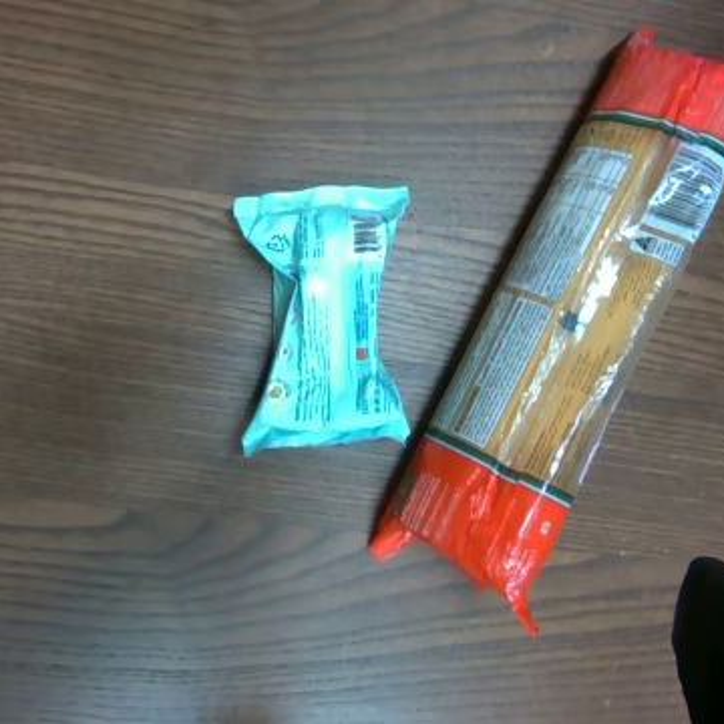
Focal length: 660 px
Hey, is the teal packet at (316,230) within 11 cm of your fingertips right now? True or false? false
